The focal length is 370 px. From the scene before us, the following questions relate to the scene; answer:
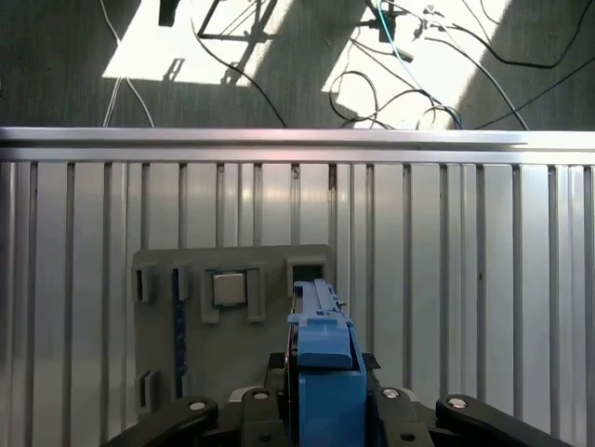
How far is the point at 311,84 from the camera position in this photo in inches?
49.12

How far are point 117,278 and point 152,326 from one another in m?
0.063

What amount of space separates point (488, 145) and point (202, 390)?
1.308 feet

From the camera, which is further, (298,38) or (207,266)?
(298,38)

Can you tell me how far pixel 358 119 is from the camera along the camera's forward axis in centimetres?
125.2

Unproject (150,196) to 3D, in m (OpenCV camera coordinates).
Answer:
(-0.154, -0.033, 0.392)

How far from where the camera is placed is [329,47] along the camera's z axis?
1247 millimetres

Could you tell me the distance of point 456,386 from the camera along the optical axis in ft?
1.288

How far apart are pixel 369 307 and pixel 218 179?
0.213m

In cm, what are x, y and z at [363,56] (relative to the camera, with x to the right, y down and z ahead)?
(23.1, -58.3, 125.1)

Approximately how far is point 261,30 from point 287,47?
0.344ft

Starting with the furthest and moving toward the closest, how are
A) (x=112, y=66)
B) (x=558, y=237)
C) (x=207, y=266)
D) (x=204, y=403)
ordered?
(x=112, y=66) > (x=558, y=237) > (x=207, y=266) > (x=204, y=403)

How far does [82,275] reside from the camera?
0.388m

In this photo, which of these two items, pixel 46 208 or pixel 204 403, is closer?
pixel 204 403

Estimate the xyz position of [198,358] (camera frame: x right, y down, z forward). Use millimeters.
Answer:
(-100, 135, 379)

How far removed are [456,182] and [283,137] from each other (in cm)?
19.4

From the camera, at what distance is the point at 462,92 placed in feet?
4.153

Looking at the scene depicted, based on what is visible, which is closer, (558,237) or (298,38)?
(558,237)

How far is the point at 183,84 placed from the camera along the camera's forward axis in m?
1.239

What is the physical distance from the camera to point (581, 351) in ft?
1.297

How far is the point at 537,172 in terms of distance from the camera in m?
0.399

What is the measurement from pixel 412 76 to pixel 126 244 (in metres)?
1.172

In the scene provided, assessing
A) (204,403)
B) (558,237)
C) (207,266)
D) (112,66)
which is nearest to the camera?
(204,403)
